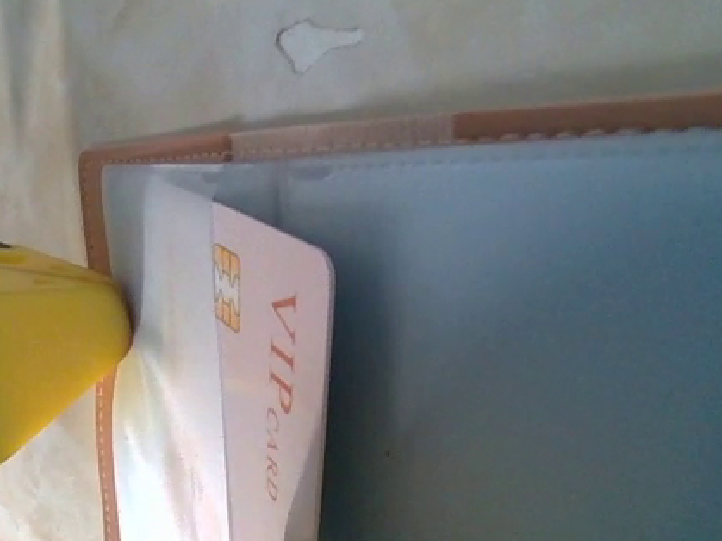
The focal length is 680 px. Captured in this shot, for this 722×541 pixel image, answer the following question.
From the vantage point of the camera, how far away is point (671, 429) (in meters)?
0.066

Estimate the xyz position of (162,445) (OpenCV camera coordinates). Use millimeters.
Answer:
(-40, 36, 133)

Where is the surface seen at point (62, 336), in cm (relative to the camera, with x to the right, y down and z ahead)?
(-5.7, 1.2, 12.4)

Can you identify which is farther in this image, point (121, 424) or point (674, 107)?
point (121, 424)

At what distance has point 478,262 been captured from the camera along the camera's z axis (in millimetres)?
76

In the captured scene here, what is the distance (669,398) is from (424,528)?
0.037 meters

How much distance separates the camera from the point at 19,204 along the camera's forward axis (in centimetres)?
18.3

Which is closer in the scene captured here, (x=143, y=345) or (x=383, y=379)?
(x=383, y=379)

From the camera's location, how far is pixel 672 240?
0.064 m

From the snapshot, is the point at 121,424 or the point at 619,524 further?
the point at 121,424

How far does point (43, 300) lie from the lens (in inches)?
4.76

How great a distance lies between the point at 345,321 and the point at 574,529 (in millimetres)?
38

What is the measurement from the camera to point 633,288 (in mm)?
67

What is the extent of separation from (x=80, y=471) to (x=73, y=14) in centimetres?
11.8

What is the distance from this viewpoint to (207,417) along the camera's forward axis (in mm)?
115

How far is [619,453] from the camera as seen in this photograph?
70 mm

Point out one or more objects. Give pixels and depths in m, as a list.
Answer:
- VIP card [273,404]: 0.091 m

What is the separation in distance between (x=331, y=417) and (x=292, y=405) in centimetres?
1.2
